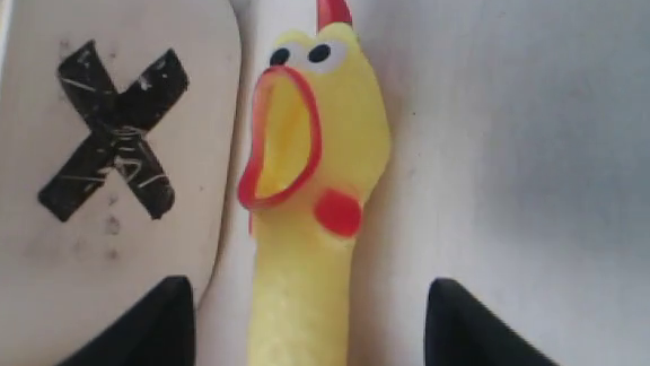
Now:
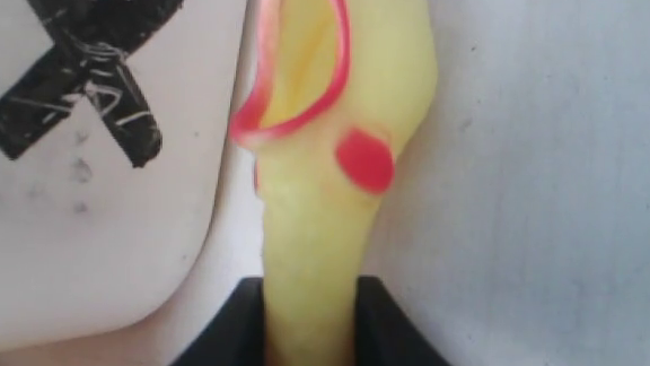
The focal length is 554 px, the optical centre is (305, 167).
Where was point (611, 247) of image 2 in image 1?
[518, 265]
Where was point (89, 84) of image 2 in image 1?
[118, 158]
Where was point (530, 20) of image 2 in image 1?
[454, 91]
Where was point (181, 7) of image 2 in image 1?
[186, 90]
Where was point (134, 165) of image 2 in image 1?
[153, 217]
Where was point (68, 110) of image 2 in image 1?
[102, 180]
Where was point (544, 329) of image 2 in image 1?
hidden
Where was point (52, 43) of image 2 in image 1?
[90, 132]
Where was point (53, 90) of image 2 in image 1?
[91, 167]
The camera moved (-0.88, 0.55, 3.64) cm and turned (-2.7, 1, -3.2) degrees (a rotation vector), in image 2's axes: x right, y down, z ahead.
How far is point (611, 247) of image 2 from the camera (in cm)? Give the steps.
Match in image 1: (518, 265)
Lens distortion: small
Without the rotation = (518, 265) rotated by (2.7, -1, 3.2) degrees = (500, 249)
Disparity in x = 500 − 611 = -111 px
Pixels from centre = 500 − 305 = 195 px
Depth = (focal length × move right − pixels from centre × move ahead) / disparity = (554 × (-0.88) − 195 × 3.64) / (-111) = (-487.52 − 709.8) / (-111) = -1197.32 / (-111) = 10.8 cm
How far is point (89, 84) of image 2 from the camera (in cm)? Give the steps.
Match in image 1: (118, 158)
Lens distortion: small
Without the rotation = (118, 158) rotated by (2.7, -1, 3.2) degrees = (108, 121)
Disparity in y = 121 − 84 = 37 px
Pixels from centre = 121 − 167 = -46 px
Depth = (focal length × move down − pixels from centre × move ahead) / disparity = (554 × 0.55 − (-46) × 3.64) / 37 = (304.7 − (-167.44)) / 37 = 472.14 / 37 = 12.8 cm
